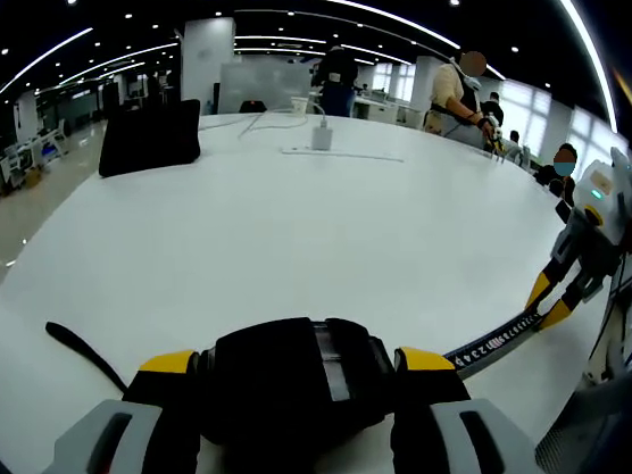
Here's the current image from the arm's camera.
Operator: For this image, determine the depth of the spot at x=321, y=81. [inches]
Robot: 97.6 in
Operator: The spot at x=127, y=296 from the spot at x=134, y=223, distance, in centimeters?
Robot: 12.4 cm
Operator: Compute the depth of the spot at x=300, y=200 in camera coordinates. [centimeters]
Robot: 32.6 cm
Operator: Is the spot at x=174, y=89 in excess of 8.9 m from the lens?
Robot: Nope
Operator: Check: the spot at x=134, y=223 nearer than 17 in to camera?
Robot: Yep
